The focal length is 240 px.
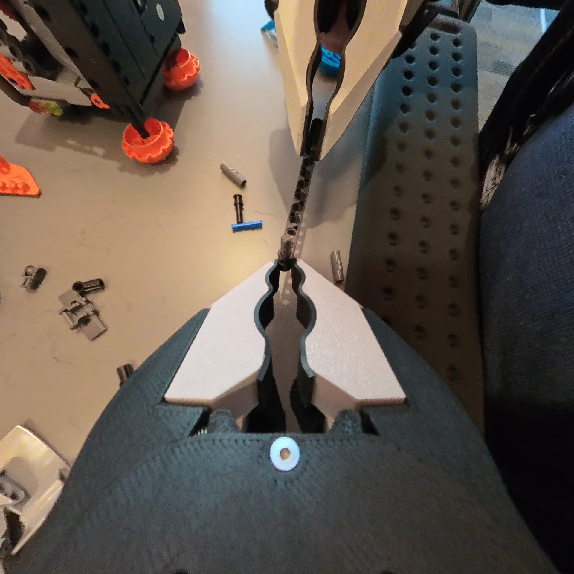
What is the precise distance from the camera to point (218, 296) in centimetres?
17.6

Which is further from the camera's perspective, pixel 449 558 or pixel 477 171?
pixel 477 171

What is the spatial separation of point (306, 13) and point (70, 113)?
210 millimetres

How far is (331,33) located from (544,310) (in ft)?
0.70

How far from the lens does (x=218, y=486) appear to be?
1.76 inches

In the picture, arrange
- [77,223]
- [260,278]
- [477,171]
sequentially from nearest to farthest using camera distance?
1. [260,278]
2. [77,223]
3. [477,171]

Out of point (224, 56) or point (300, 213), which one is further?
point (224, 56)

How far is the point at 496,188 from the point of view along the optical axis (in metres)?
0.19

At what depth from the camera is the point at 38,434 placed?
14.4 cm

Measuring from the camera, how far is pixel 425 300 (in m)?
0.17

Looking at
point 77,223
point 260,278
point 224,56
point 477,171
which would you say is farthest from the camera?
point 224,56

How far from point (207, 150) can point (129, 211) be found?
8.2cm

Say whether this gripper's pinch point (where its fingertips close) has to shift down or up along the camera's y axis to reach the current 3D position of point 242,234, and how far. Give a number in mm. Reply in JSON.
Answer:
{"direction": "up", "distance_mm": 26}

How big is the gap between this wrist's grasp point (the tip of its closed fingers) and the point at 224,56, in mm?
234

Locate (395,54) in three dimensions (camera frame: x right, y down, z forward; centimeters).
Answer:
(6.6, -14.1, 14.6)

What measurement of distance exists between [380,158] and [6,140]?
300mm

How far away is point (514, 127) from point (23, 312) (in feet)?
1.23

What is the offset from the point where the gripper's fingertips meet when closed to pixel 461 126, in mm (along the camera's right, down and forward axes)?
(156, -128, 63)

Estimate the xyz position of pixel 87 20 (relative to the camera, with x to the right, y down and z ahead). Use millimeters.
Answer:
(-103, -137, 124)

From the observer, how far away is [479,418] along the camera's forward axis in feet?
0.49

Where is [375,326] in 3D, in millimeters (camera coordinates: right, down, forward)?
(32, 14, 86)

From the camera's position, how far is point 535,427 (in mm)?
124

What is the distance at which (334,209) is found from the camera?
0.20m

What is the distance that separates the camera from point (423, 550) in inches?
1.50

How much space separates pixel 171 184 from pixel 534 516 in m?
0.32

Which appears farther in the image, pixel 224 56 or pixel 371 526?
pixel 224 56

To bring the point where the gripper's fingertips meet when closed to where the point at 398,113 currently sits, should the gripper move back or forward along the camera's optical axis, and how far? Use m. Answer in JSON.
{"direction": "forward", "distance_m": 0.061}
